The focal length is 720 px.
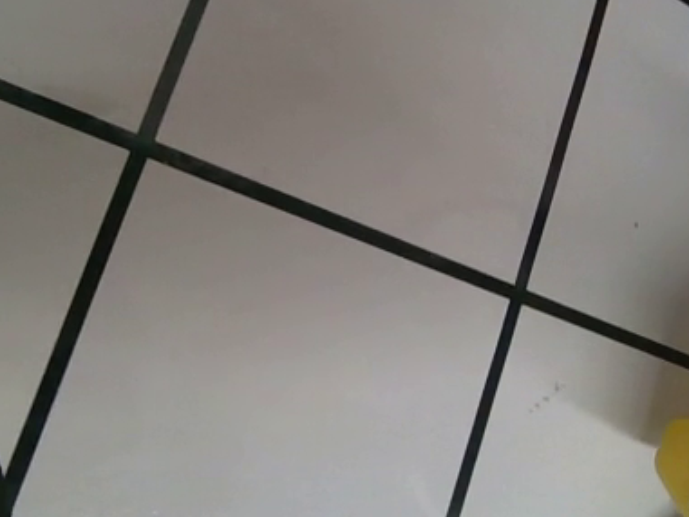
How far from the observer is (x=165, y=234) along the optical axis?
152mm

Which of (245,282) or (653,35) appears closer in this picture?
(245,282)

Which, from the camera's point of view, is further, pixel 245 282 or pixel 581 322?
pixel 581 322

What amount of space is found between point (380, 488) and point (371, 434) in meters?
0.013

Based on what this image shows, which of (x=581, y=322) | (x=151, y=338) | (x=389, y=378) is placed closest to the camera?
(x=151, y=338)

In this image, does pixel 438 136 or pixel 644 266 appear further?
pixel 644 266

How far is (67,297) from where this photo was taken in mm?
145

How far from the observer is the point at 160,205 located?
0.496 ft

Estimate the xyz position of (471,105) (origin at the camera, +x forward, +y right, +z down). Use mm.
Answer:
(178, 32, -38)

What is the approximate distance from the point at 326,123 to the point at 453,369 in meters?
0.067

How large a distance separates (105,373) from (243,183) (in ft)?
0.161

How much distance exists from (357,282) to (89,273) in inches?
2.34

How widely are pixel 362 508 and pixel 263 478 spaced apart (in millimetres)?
26

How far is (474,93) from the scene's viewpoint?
17.9 cm

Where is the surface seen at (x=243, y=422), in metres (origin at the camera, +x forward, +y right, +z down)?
(0.158, -0.022, 0.036)

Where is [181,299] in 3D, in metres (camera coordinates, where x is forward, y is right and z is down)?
(0.153, -0.035, 0.009)

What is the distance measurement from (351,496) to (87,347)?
69 mm

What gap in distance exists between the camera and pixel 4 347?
14.1 centimetres

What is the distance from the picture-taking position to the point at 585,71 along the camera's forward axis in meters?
0.191

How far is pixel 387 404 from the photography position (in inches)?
6.74

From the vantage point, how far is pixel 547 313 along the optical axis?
188mm

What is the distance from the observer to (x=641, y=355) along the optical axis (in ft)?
0.654

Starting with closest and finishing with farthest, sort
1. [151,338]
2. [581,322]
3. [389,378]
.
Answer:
[151,338], [389,378], [581,322]
